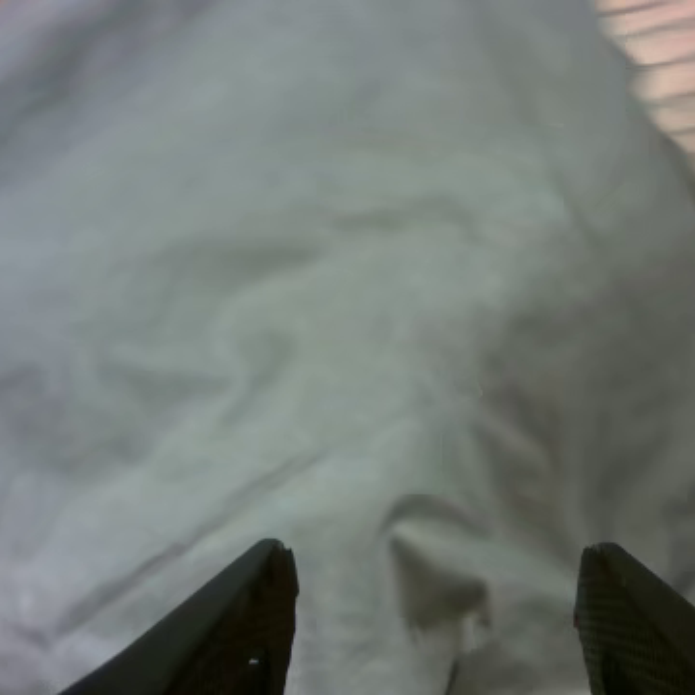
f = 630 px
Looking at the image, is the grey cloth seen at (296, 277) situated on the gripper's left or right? Left
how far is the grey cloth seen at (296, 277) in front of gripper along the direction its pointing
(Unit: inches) 5.8 in
